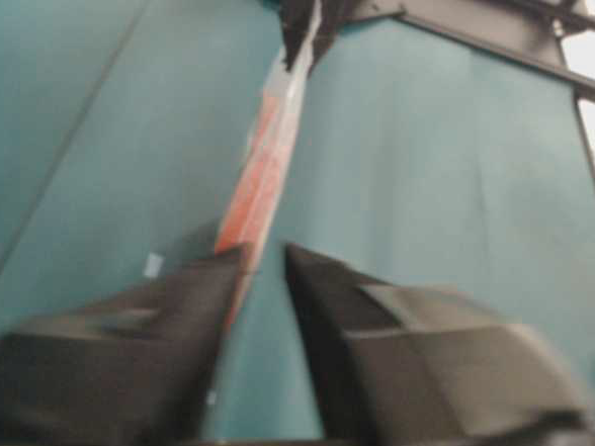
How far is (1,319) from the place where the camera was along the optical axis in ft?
1.042

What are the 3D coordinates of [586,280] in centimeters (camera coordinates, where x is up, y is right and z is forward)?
(-4.2, 21.1, 47.3)

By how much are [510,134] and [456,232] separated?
0.161 m

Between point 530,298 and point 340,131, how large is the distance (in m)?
0.187

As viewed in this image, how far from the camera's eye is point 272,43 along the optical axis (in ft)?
1.841

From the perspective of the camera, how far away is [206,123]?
0.464m

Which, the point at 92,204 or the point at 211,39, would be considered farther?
the point at 211,39

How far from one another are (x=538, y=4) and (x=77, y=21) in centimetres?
56.4

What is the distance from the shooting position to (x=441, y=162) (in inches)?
20.42

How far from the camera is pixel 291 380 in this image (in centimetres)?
34.6

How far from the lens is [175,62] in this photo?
1.649ft

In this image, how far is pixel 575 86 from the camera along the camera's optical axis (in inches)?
27.03

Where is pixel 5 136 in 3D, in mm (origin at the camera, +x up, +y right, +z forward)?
(55, -183, 399)

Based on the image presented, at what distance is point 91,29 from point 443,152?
0.976ft

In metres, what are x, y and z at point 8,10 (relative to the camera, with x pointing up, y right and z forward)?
(0.163, -0.222, 0.487)

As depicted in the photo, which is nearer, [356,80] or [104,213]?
[104,213]

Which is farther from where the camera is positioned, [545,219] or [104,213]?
[545,219]

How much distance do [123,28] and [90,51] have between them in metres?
0.045

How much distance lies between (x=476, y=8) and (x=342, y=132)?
34.3 cm

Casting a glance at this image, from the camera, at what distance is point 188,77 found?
0.494 metres

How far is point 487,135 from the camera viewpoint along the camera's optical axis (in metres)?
0.567
